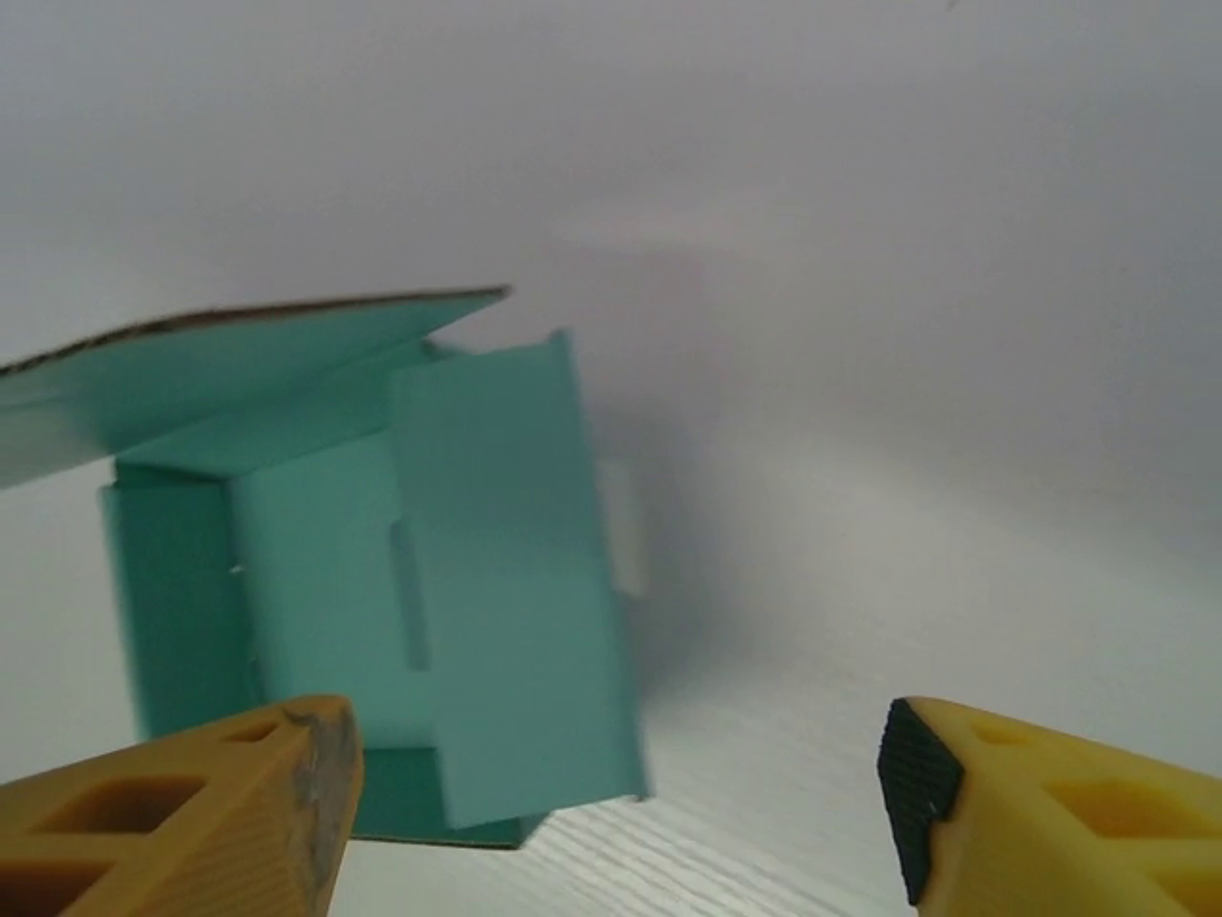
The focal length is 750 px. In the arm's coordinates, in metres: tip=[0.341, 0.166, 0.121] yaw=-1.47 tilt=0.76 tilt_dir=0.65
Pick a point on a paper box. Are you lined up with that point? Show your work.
Paper box: at (350, 505)
Spot straight below the gripper: (808, 664)
Offset right in the picture ~ -0.151 m
Offset up in the picture ~ 0.046 m
Picture right, in the arm's axes = (cos(yaw), sin(yaw)) = (cos(-1.47), sin(-1.47)) = (0.101, -0.995)
Picture up, in the arm's axes = (-sin(yaw), cos(yaw)) = (0.995, 0.101)
Move = offset right * picture right + offset up * picture up = -0.151 * (0.101, -0.995) + 0.046 * (0.995, 0.101) = (0.031, 0.155) m
Target = tip + move = (0.341, 0.166) + (0.031, 0.155) = (0.372, 0.321) m
Length of the move = sqrt(0.031**2 + 0.155**2) = 0.158 m
Lined up (within 0.02 m)? 0.158 >= 0.02, so no
